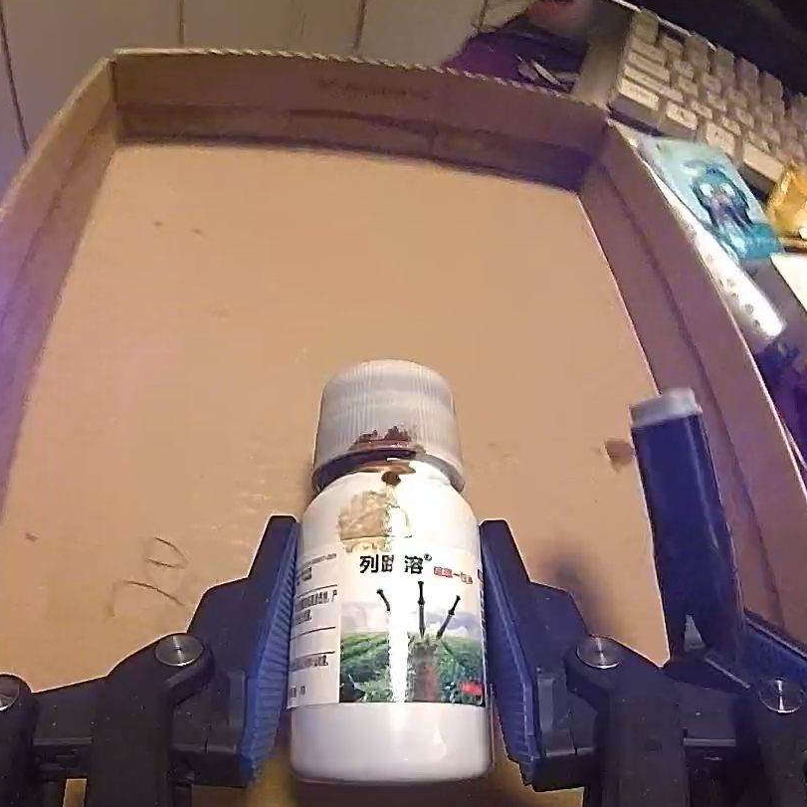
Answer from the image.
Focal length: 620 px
[request] Could you tell me whether the bottle would fit into a gap 2 inches wide?
[reply] Yes
[request] How far is it from the bottle at (x=388, y=619) over to the box at (x=353, y=82)? In inches, please.
[reply] 8
[request] Say the depth of the bottle. In inches, please.
[reply] 3
